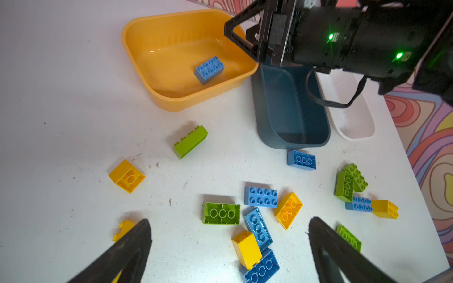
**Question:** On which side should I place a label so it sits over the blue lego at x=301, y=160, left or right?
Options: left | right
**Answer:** right

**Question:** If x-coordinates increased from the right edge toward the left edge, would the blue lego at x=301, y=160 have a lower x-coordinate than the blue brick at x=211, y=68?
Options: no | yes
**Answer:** yes

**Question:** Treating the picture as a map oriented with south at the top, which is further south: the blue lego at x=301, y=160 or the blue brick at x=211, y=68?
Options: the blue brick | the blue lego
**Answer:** the blue brick

